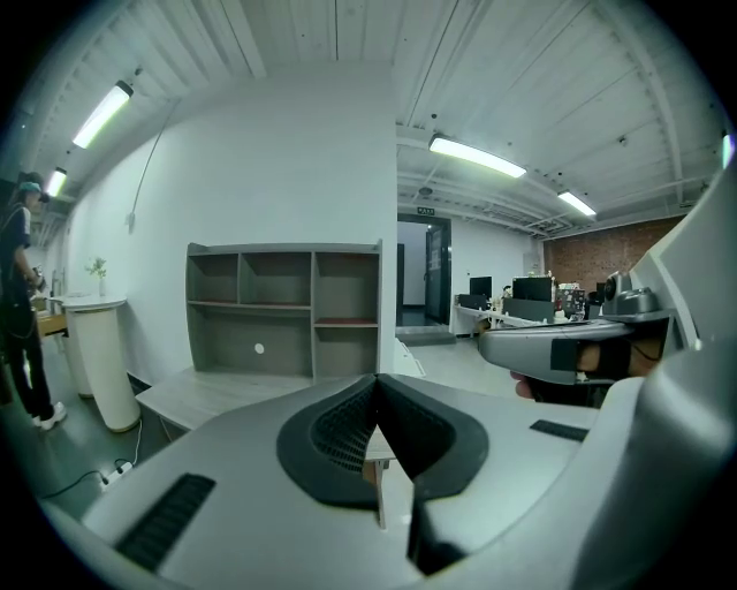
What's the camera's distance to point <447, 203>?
It's about 322 centimetres away.
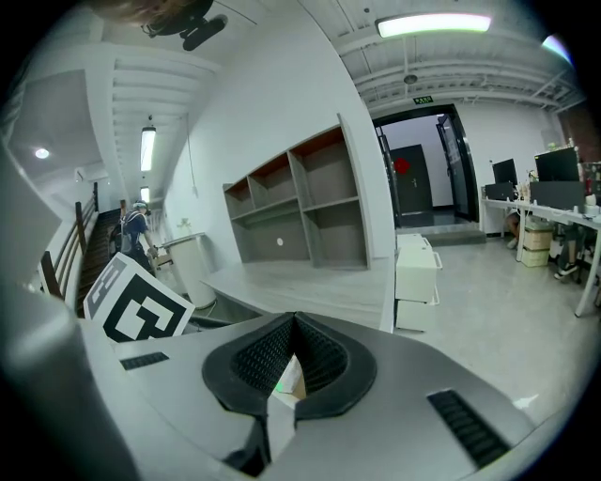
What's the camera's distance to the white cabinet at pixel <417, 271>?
It's about 72 centimetres away.
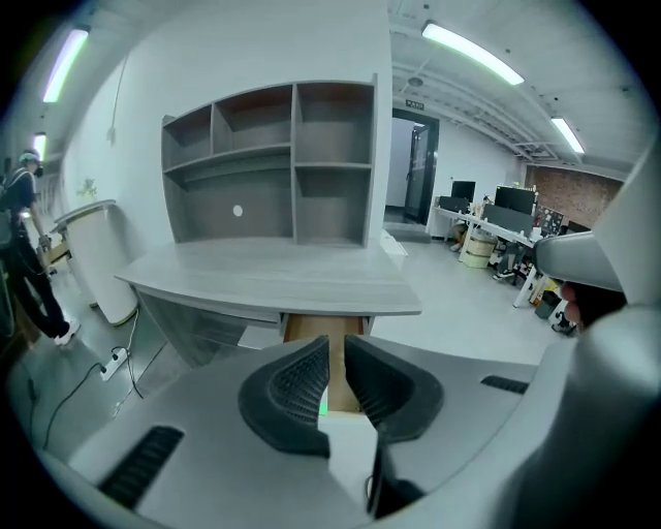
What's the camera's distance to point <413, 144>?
It's about 302 centimetres away.
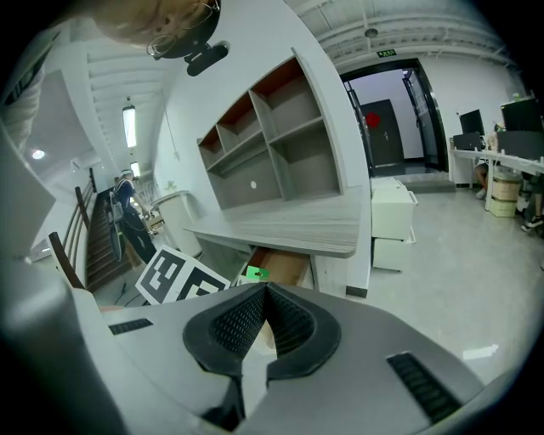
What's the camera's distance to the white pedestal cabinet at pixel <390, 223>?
It's about 63 centimetres away.
